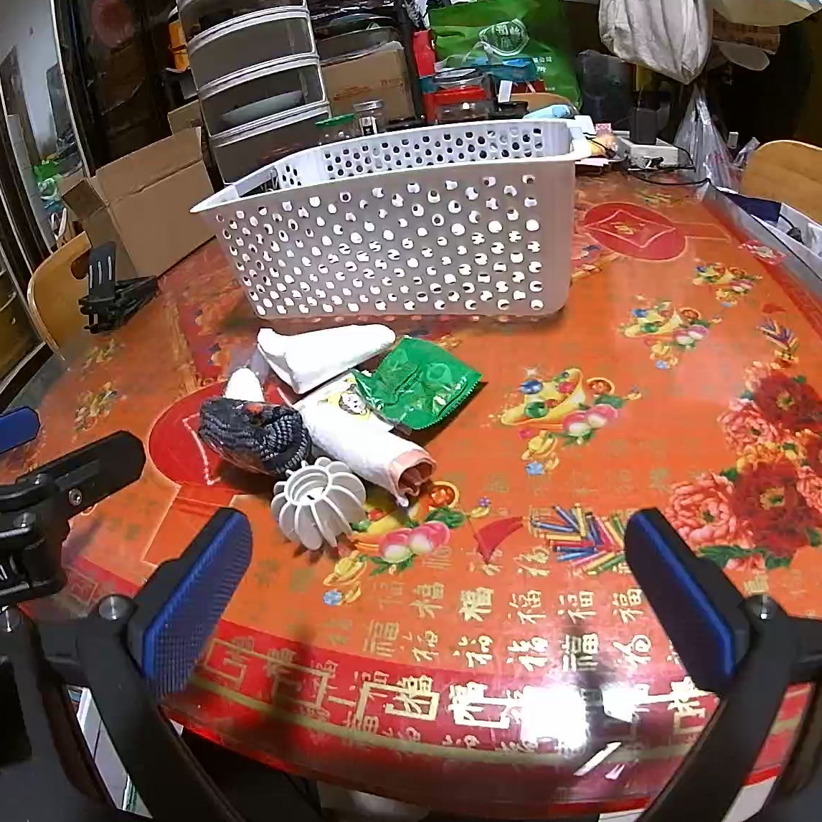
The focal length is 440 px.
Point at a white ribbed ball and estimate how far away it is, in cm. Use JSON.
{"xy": [318, 503], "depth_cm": 18.3}
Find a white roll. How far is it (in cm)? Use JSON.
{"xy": [365, 442], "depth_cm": 20.5}
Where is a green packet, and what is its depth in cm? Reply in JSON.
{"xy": [422, 381], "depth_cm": 26.6}
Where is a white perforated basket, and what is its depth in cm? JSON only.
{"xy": [401, 249], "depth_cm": 28.2}
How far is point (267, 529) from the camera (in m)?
0.214
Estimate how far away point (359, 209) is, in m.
0.265
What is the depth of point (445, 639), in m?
0.161
